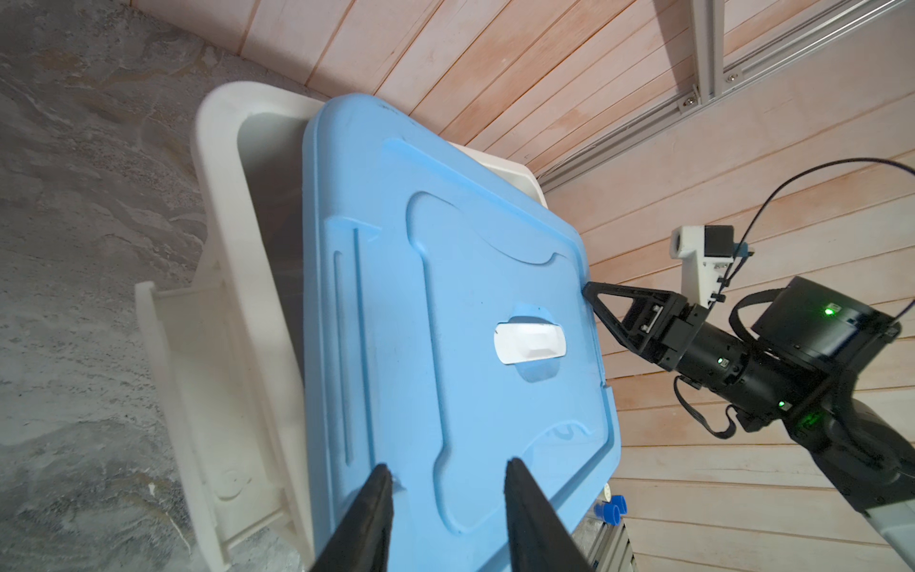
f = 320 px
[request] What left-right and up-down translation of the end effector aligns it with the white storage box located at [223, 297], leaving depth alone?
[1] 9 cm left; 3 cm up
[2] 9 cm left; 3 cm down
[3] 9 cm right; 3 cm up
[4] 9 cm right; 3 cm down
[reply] [1]
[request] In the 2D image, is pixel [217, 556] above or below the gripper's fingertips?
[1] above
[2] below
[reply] [2]
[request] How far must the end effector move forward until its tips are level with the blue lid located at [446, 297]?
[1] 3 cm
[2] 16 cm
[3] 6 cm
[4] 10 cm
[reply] [4]
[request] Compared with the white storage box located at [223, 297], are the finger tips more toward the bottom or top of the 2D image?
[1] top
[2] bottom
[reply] [2]
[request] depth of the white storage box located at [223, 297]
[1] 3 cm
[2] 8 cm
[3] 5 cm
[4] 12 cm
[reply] [4]
